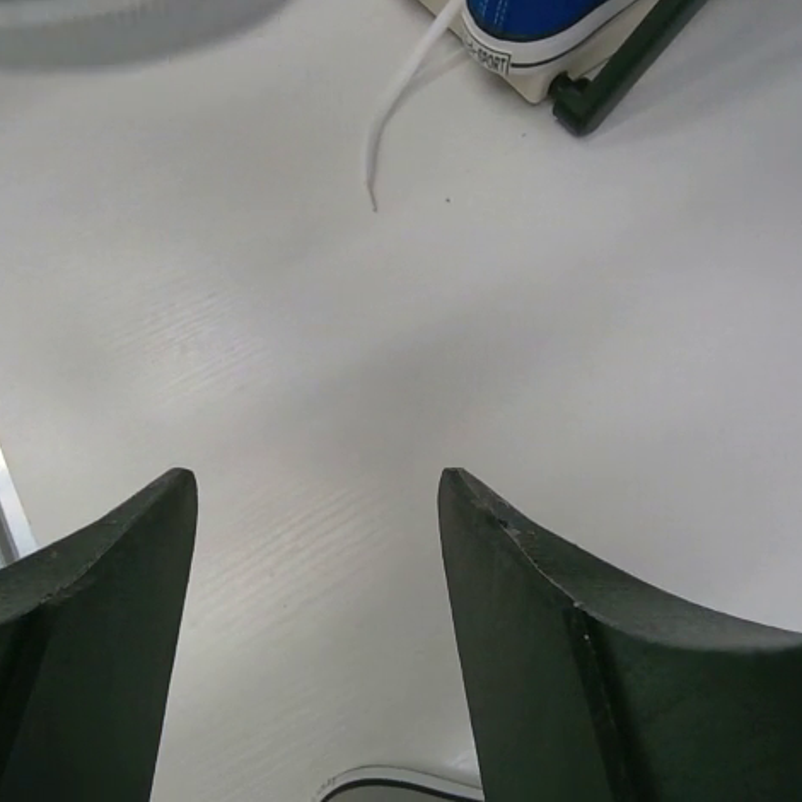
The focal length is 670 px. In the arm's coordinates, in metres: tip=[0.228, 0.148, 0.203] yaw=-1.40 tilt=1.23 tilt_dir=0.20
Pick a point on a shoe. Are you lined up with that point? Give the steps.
Shoe: at (524, 26)
Going straight down, the gripper lands at: (347, 574)
Gap right in the image: about 0.097 m
Gap up in the image: about 0.273 m
Image right, in the arm's axes = (cos(yaw), sin(yaw)) = (cos(-1.40), sin(-1.40)) = (0.170, -0.985)
Image up, in the arm's axes = (-sin(yaw), cos(yaw)) = (0.985, 0.170)
Move = gap right * image right + gap up * image up = 0.097 * (0.170, -0.985) + 0.273 * (0.985, 0.170) = (0.285, -0.049) m
Target = tip + move = (0.228, 0.148) + (0.285, -0.049) = (0.513, 0.099) m
Length of the move = sqrt(0.285^2 + (-0.049)^2) = 0.289 m
Lined up (within 0.02 m)? 0.289 >= 0.02, so no
